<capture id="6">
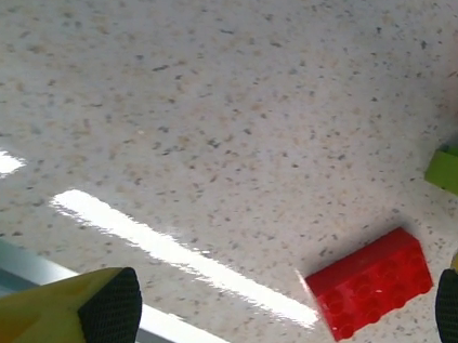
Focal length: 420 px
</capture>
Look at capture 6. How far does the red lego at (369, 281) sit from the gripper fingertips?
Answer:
14 centimetres
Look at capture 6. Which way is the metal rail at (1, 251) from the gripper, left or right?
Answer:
left
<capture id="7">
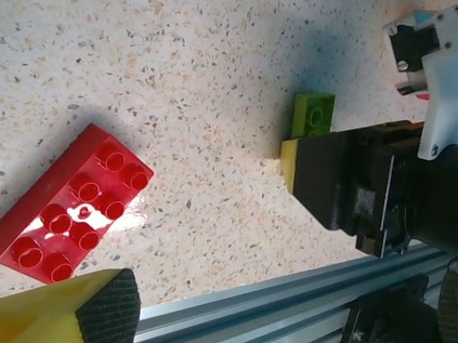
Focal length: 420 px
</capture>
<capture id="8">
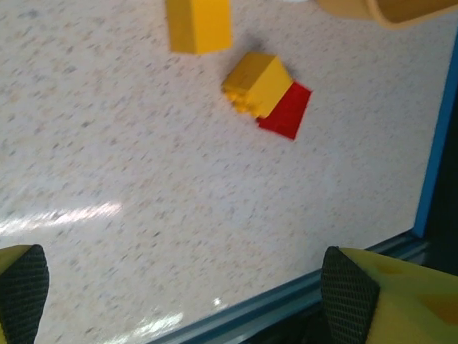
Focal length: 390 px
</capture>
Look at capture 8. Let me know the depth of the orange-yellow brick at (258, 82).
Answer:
29 centimetres
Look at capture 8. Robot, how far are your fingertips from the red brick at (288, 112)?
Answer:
26 centimetres
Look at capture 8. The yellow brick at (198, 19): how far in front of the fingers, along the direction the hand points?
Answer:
18 centimetres
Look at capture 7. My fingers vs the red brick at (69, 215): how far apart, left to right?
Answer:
9 centimetres left
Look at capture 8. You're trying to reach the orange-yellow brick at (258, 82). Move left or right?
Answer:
right
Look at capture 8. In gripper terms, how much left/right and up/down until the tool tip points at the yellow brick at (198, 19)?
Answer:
1 centimetre right / 2 centimetres up
